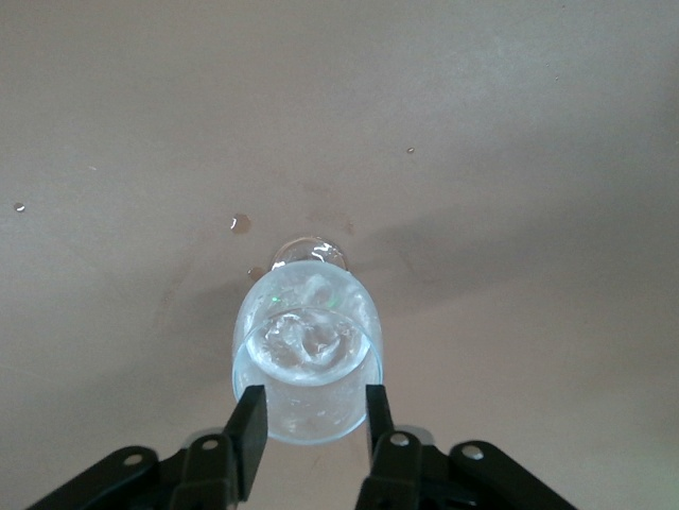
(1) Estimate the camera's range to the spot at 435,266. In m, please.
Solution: 0.37 m
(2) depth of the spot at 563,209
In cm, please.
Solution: 37 cm
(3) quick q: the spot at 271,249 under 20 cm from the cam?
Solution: No
